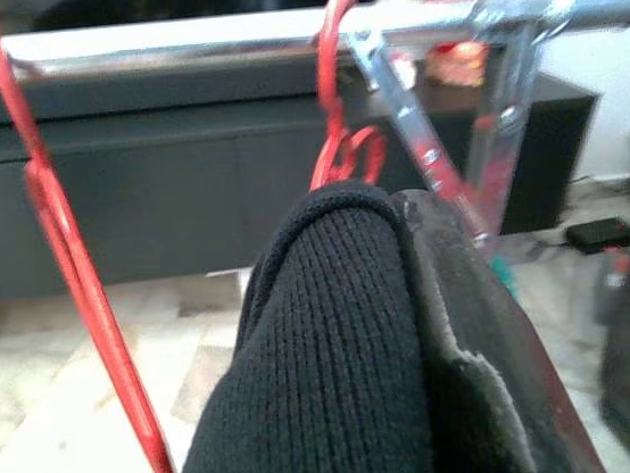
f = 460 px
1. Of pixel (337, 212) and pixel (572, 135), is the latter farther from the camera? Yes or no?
yes
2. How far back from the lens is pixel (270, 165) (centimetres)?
~90.8 centimeters
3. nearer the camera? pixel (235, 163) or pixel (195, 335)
pixel (235, 163)
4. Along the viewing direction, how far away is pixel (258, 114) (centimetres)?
~91.4 centimeters
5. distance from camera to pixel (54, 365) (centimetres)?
~108.3 centimeters
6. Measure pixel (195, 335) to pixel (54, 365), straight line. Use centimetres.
~33.0 centimeters
